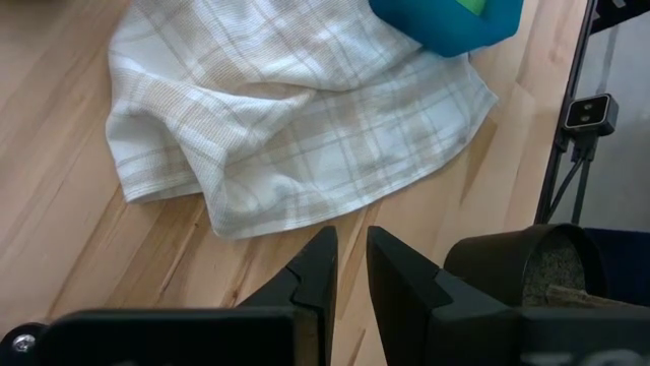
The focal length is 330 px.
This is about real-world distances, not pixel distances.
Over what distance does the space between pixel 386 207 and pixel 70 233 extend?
247mm

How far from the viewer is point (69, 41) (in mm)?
216

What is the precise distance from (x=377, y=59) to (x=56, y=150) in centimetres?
25.5

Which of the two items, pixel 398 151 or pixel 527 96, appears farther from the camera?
pixel 527 96

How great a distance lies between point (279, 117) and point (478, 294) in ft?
0.643

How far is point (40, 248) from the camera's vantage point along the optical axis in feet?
0.665

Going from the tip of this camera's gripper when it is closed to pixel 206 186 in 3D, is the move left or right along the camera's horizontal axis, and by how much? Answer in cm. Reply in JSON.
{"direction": "left", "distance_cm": 8.1}

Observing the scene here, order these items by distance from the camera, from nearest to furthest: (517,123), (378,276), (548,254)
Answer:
(378,276) → (548,254) → (517,123)

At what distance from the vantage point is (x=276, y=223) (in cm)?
24.8

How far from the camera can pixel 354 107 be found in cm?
30.0

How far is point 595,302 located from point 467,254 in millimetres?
101

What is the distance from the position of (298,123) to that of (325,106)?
30 millimetres

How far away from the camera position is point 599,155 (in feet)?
6.887

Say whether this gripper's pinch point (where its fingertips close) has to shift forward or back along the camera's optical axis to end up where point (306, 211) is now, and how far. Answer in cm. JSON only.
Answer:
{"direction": "forward", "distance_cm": 14.8}

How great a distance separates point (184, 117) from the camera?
0.622 feet

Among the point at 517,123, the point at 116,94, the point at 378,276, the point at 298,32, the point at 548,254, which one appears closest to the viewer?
the point at 378,276

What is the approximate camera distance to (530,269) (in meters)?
0.269

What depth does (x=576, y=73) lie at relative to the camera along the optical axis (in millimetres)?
473

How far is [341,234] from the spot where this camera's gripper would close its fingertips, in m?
0.186

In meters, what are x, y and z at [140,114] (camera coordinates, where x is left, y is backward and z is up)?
(0.111, -0.195, 0.043)

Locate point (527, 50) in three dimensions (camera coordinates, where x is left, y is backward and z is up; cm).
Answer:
(-26.4, -42.8, 17.8)

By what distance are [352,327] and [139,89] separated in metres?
0.248

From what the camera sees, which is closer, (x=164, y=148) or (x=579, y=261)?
(x=164, y=148)

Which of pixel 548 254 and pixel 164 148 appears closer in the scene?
pixel 164 148

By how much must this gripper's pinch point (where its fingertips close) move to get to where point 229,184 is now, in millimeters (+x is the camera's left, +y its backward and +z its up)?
(73, -100, 20)

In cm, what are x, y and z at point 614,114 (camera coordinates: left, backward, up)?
(-35.9, -40.5, 8.9)

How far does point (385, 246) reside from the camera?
89mm
